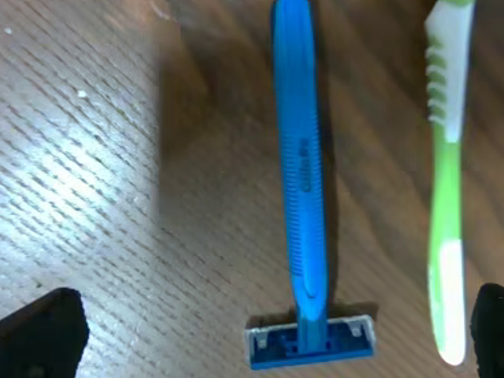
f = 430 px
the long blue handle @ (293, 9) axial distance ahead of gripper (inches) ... 2
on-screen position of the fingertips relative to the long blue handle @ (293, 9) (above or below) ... below
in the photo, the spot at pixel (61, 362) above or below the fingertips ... below
